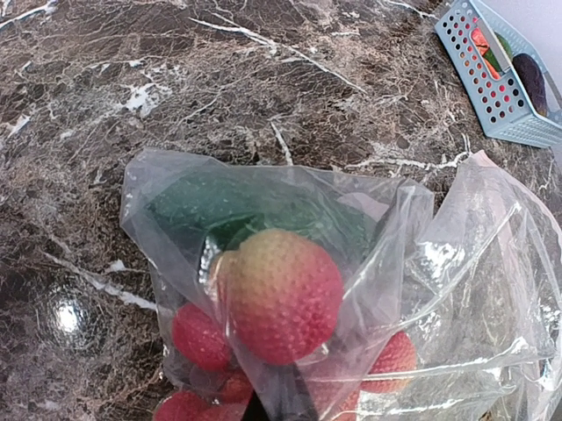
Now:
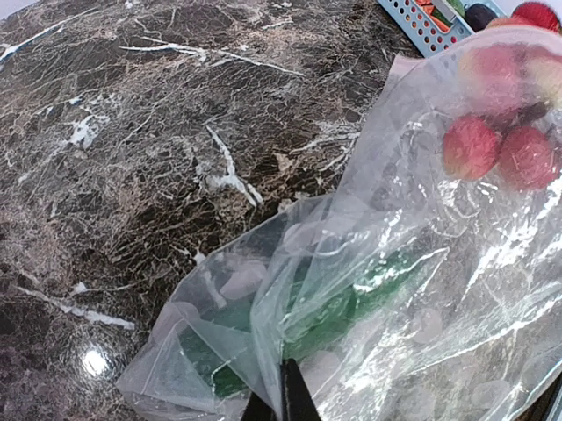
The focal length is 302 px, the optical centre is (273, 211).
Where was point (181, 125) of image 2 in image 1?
[246, 116]
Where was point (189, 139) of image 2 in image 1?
[253, 132]
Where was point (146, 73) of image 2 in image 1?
[215, 52]
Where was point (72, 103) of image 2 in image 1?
[132, 65]
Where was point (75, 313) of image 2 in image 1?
[109, 291]
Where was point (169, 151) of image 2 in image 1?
[232, 140]
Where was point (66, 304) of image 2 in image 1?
[99, 281]
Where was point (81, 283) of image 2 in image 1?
[119, 261]
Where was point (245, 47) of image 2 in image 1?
[314, 50]
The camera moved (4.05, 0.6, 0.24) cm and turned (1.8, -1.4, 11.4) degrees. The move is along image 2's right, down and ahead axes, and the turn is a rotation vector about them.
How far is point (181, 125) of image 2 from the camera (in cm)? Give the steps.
Match in image 1: (246, 116)
Lens distortion: too large to triangulate
Estimated depth ≈ 20.5 cm
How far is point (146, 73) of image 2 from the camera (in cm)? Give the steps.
Match in image 1: (215, 52)
Lens distortion: too large to triangulate
Estimated depth ≈ 21.4 cm
